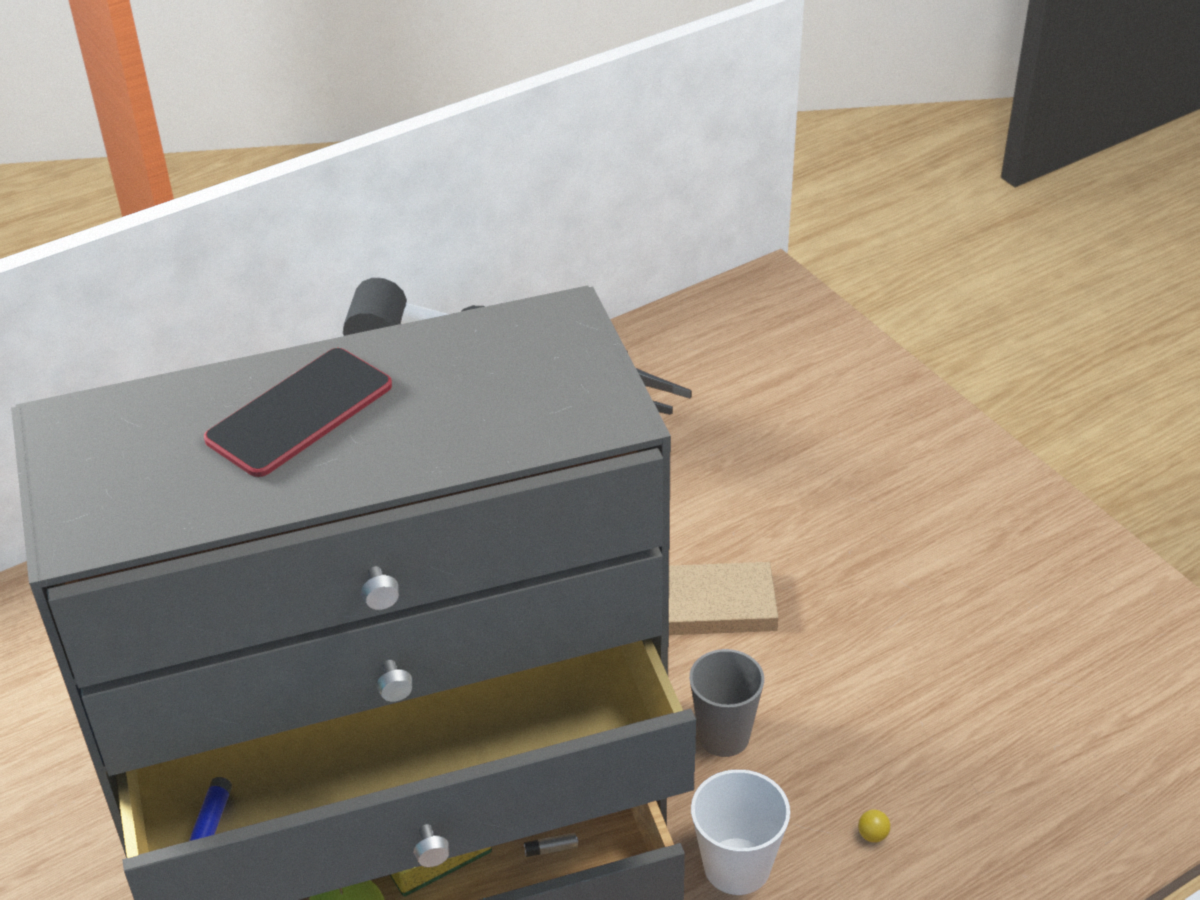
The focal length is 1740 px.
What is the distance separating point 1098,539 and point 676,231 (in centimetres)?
66.5

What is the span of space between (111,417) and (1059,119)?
307.0cm

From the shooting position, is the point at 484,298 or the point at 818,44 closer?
the point at 484,298

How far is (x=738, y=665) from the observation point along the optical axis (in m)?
1.74

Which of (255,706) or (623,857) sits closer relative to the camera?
(255,706)

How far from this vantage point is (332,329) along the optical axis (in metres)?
2.03

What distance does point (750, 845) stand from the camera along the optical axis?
1.67m

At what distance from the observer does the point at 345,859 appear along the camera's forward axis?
4.502 feet

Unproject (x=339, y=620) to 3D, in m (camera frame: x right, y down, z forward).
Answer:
(-0.197, 0.129, 1.316)

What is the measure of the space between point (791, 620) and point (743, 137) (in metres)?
0.67

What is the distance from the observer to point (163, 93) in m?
4.10

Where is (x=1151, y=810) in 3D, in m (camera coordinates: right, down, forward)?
(0.536, 0.351, 1.697)

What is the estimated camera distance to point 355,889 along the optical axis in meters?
1.56

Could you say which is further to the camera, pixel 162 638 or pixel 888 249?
pixel 888 249

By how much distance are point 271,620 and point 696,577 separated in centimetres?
70.5

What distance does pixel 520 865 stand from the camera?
1654 millimetres

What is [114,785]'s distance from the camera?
1.41 m

